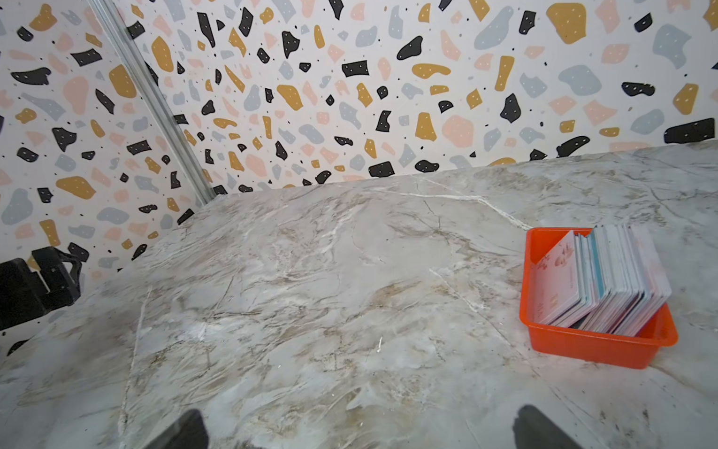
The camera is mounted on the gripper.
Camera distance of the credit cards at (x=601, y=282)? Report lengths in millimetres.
Approximately 242 millimetres.
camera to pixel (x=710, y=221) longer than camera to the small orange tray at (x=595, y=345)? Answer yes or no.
Yes.
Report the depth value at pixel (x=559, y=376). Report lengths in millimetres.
I'd say 242 millimetres.
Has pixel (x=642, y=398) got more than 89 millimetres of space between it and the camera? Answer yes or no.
Yes.
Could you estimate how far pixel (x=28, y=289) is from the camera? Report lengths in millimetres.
The camera is 347 millimetres from pixel (x=28, y=289).
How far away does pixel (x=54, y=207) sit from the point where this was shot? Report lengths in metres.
Maybe 0.634 metres.
